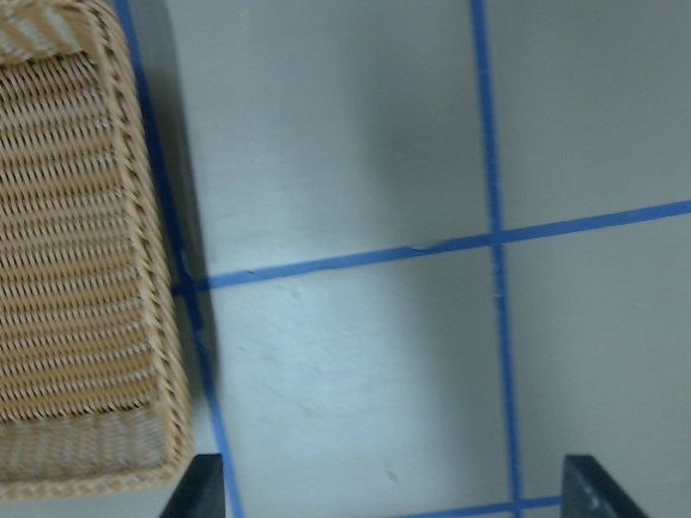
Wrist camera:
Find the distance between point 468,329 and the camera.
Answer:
~45.4 cm
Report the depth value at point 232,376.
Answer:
~46.5 cm
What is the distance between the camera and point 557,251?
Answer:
~43.8 cm
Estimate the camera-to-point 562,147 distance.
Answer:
~42.0 cm
